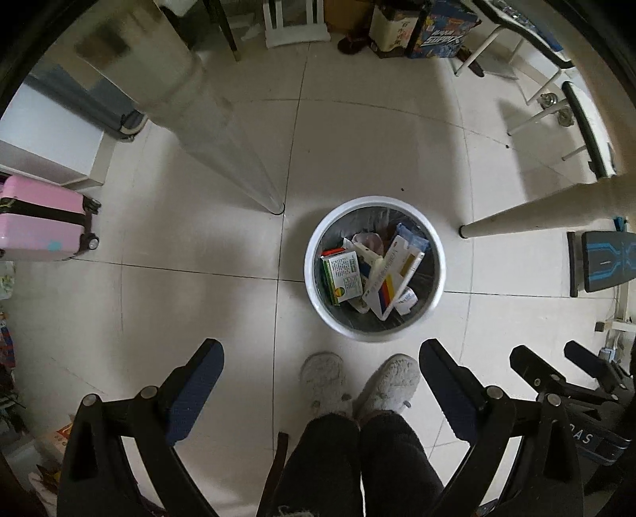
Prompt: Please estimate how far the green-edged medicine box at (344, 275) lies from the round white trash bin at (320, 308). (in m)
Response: 0.097 m

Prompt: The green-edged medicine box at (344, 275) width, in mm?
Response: 65 mm

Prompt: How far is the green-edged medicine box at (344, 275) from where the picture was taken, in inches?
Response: 18.2 in

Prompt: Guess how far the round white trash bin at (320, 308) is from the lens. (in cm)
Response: 39.5 cm

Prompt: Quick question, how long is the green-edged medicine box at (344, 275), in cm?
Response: 9.6 cm

